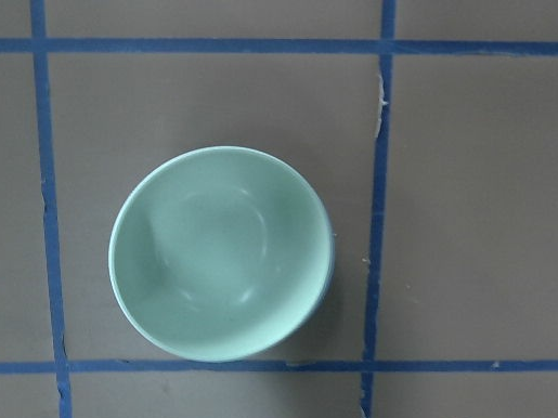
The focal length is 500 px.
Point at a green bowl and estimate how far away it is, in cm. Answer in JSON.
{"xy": [217, 255], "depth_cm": 36.7}
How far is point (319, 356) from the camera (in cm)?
39.5
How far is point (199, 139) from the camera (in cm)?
36.4
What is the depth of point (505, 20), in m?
0.35
